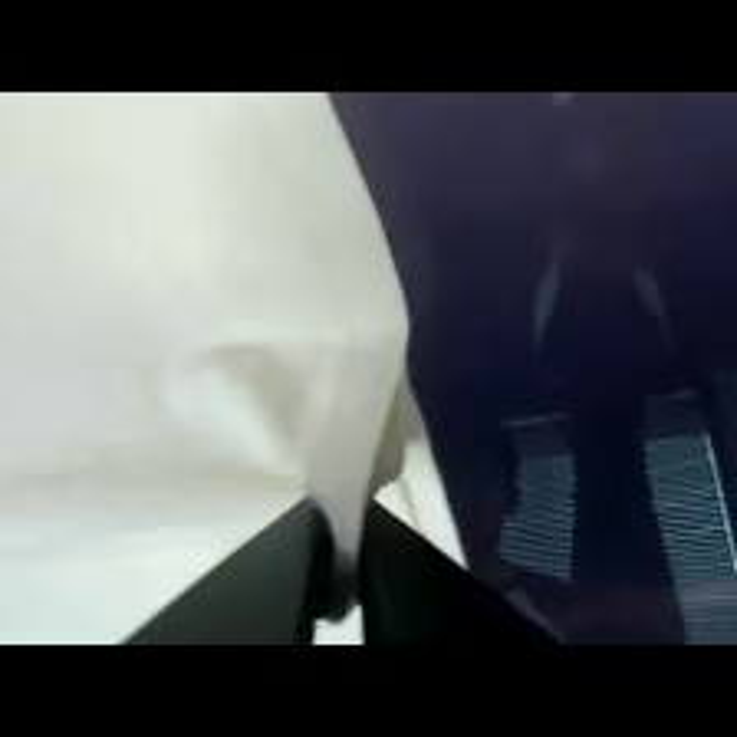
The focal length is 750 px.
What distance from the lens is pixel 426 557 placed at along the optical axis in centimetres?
12.7

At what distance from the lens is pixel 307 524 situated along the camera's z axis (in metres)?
0.143

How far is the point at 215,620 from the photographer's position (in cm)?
10.5

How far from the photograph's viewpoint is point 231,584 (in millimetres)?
116

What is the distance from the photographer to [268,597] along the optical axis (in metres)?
0.112

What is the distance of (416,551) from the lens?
0.425 feet

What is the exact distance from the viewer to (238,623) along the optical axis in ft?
0.340

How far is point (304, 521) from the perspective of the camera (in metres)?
0.145
